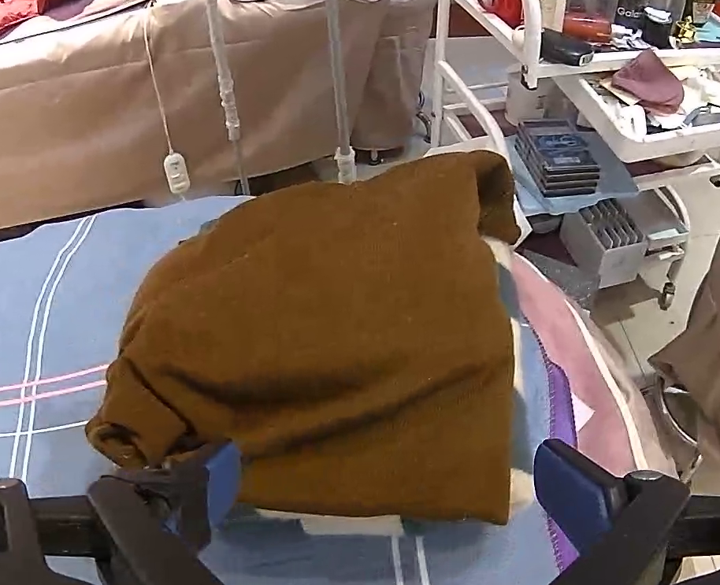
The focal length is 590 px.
Which one is deeper in the image, the surface at [87, 116] or the surface at [378, 150]?

I'd go with the surface at [378, 150].

Camera distance of the surface at [617, 290]? Roughly is fine.

Maybe 1288 millimeters.

What depth does the camera see the surface at [149, 98] at? Roughly is fine.

It's 1109 millimeters away.

what is distance of the surface at [4, 204] to the camera
Roughly is fine.

It's roughly 1236 millimeters from the lens.

How far back from the lens is the surface at [453, 120]? Roughly is fine.

About 1082 millimeters from the camera.

Could you work out the distance between the surface at [87, 116] and the surface at [149, 98]? Roughly is fine.

I get 147 millimeters.

